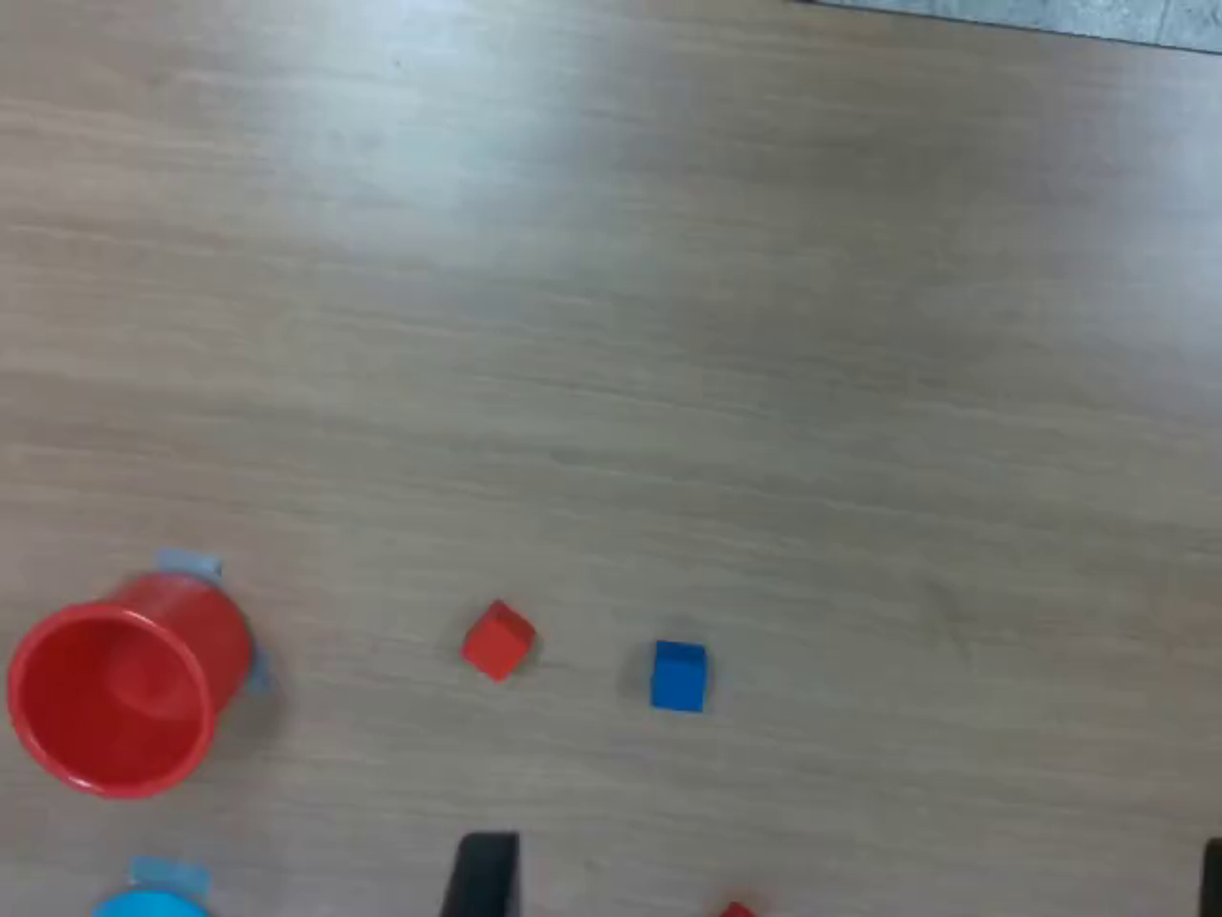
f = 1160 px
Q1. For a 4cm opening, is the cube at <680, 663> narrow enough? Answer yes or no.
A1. Yes

